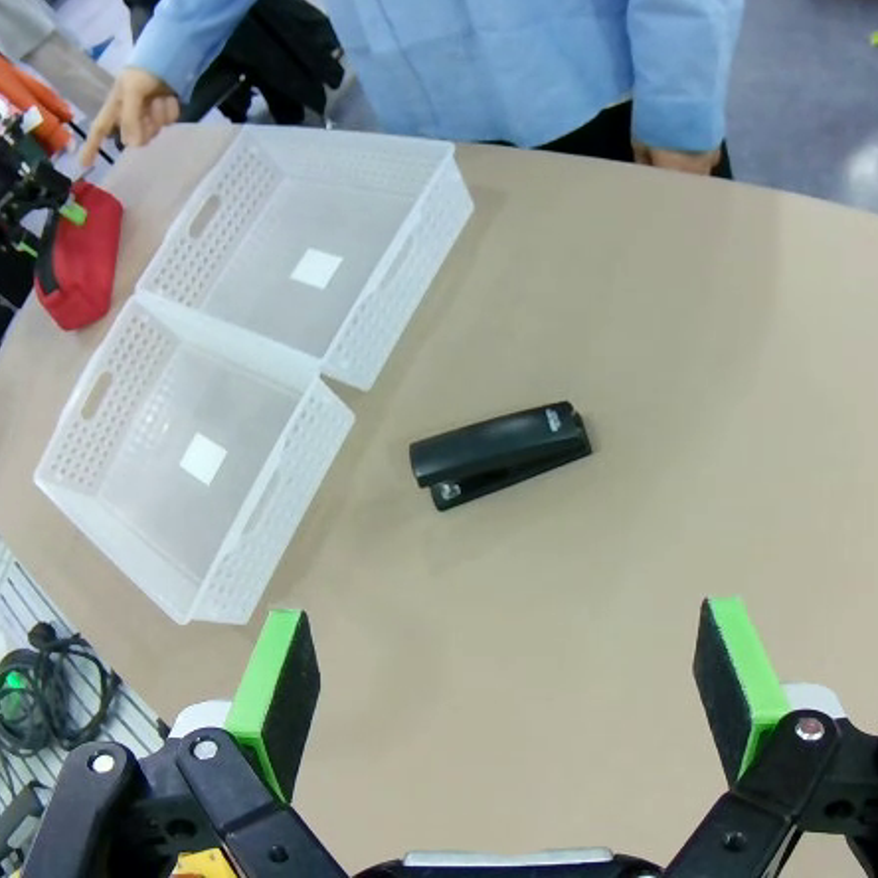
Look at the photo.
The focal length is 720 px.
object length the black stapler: 11 cm
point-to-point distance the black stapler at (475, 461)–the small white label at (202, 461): 30 cm
